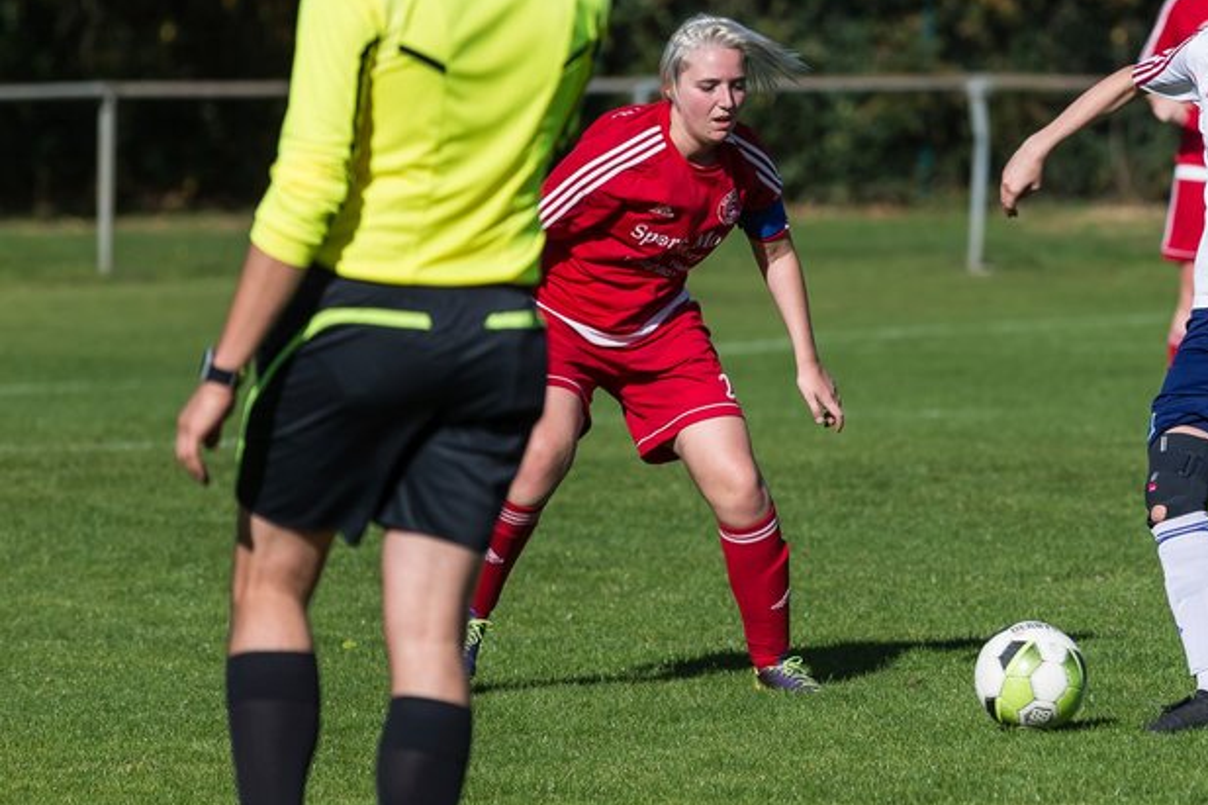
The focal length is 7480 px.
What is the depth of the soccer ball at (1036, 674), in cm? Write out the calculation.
Endpoints: (973, 674), (1087, 674)
Real span ≈ 26.3 cm
Span in pixels = 1087 - 973 = 114 px
Depth = focal length * real span / span in pixels = 7480 * 26.3 / 114 = 1725.6 cm
